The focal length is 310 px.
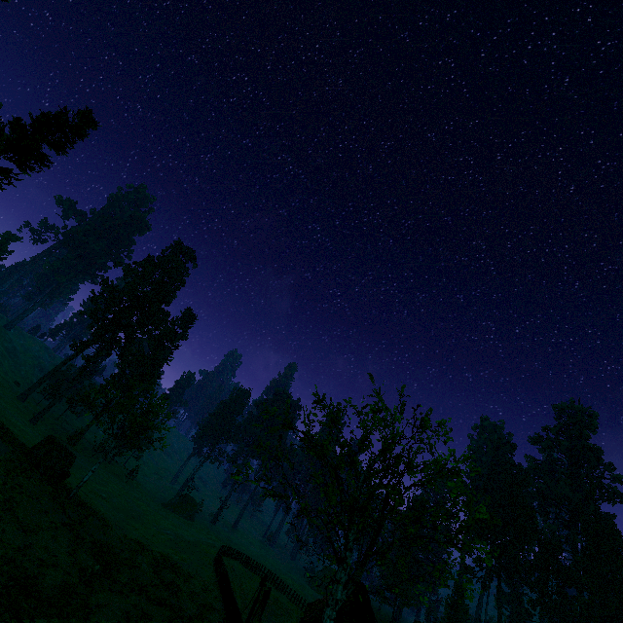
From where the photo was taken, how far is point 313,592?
6456 centimetres

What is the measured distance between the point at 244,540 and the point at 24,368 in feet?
223

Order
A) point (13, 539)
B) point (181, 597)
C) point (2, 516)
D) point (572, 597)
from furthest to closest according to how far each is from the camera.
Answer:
point (572, 597) → point (181, 597) → point (2, 516) → point (13, 539)

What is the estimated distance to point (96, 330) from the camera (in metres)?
49.3

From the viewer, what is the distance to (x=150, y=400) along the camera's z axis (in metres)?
30.5

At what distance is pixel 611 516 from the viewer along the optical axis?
65.9 metres

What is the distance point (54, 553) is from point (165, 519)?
37.6m

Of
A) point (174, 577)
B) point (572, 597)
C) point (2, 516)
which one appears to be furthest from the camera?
point (572, 597)

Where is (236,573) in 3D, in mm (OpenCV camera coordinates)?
(-9233, 32108, 38125)

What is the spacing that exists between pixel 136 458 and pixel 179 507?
20203 millimetres

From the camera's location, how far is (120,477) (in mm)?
60312

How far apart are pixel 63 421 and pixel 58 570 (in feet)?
208

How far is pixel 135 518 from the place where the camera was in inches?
1550

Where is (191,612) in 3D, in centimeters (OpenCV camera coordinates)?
(-823, 2063, 2133)

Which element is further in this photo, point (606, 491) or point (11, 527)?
point (606, 491)

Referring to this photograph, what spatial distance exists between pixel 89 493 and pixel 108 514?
3910 mm

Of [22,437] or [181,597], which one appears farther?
[22,437]

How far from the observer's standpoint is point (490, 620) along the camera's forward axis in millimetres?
75875

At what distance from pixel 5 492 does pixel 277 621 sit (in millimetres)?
37278

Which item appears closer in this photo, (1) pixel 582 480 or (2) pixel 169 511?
(2) pixel 169 511

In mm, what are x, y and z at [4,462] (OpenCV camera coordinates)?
(-20166, 9939, 20453)

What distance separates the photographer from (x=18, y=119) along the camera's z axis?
27.5 meters

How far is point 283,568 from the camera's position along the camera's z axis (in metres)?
68.3
